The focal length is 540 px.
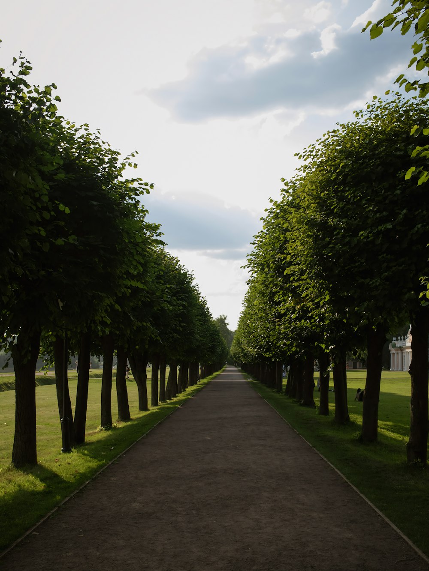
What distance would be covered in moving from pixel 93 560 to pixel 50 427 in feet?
66.2

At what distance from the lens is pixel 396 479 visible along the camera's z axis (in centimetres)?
1184

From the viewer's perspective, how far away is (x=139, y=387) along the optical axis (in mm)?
32094

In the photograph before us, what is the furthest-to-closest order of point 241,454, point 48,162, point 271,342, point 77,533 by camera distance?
1. point 271,342
2. point 241,454
3. point 48,162
4. point 77,533

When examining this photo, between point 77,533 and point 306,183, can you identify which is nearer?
point 77,533

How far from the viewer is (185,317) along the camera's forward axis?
37719 mm

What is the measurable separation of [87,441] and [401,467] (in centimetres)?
1080

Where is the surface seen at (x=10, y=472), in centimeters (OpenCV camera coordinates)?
(-498, 456, 1308)

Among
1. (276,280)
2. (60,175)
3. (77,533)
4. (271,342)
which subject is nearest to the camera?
(77,533)

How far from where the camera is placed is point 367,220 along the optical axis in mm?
12820

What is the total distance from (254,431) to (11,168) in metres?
14.3

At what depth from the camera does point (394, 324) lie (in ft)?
51.2

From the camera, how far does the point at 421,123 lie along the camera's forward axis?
13.6 metres

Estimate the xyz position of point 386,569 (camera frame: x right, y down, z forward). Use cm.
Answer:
(208, 344, 649)

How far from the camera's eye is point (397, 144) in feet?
43.3

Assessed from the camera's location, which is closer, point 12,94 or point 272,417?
point 12,94

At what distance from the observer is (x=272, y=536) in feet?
25.3

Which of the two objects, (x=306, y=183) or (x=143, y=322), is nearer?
(x=306, y=183)

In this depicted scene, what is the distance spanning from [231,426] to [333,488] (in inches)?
407

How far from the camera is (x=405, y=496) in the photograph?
10.3 metres

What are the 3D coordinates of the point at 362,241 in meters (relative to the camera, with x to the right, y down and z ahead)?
(3.40, -1.02, 12.34)

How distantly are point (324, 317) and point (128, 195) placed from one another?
694 cm

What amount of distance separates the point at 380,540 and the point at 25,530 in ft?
17.2
